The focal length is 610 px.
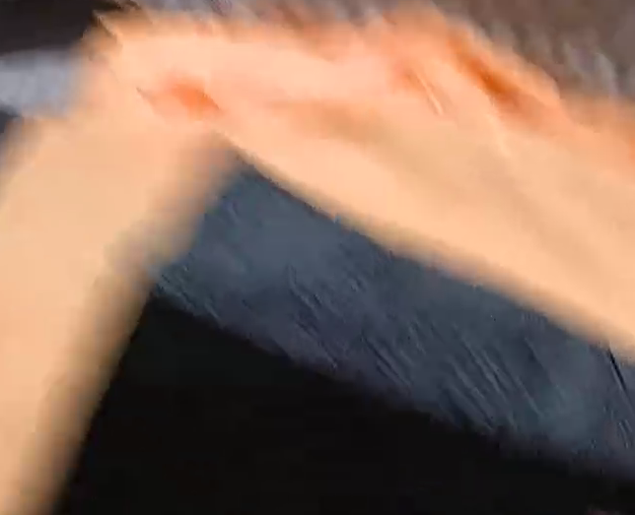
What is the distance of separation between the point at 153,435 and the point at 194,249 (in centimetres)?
4.9

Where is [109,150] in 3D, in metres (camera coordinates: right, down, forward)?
(-0.060, -0.033, 0.167)

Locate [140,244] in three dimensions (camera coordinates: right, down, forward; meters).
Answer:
(-0.046, -0.005, 0.154)

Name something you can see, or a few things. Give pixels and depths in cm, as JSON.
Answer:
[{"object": "peach blanket", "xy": [5, 414], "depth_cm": 12.7}, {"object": "pants", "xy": [399, 335], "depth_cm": 14.7}]

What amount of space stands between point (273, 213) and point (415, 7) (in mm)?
82

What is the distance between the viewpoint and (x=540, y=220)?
0.534 ft

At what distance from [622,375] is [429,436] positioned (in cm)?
5.7

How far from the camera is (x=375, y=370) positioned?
0.14m

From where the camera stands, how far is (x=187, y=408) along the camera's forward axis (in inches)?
5.36

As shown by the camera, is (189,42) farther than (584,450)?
Yes

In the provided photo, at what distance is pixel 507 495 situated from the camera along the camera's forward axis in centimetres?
12.8

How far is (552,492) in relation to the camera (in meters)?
0.13

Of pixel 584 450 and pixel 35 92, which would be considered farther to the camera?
pixel 35 92

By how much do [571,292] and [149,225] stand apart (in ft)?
0.38

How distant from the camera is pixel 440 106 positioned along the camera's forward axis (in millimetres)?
175

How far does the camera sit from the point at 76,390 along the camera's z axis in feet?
0.44

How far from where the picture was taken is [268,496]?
0.13 meters
